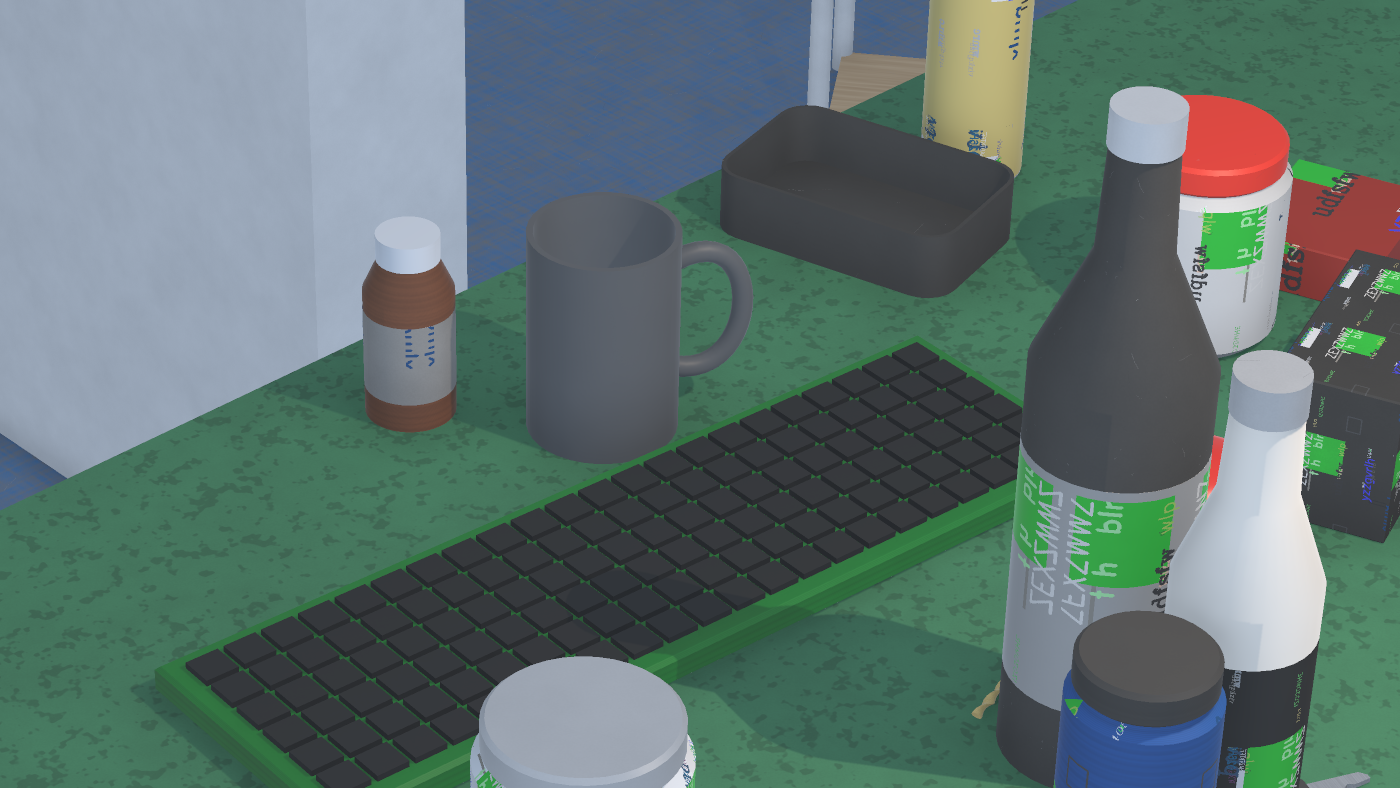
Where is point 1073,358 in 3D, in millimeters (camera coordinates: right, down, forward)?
(144, -14, 1481)

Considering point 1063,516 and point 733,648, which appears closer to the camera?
point 1063,516

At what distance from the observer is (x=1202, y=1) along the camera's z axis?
7.159 ft

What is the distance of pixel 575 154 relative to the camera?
367.1 centimetres

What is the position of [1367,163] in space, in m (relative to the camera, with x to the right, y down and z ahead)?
(0.352, -0.122, 2.029)

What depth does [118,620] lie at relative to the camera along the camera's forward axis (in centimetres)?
166.2

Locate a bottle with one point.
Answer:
(409, 329)

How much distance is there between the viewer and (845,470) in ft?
5.717

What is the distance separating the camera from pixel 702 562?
5.510ft

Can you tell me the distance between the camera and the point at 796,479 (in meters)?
1.736

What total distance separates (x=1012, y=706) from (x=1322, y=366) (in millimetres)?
247

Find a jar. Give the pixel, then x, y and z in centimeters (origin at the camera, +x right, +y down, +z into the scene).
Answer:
[1142, 705], at (16.2, 11.4, 140.7)

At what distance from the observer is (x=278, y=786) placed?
61.33 inches

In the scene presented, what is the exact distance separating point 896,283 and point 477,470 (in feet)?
0.852

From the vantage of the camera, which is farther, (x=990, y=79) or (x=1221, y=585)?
(x=990, y=79)

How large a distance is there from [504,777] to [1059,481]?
0.252 m

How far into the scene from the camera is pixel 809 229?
6.297ft

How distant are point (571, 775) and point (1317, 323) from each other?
0.501m
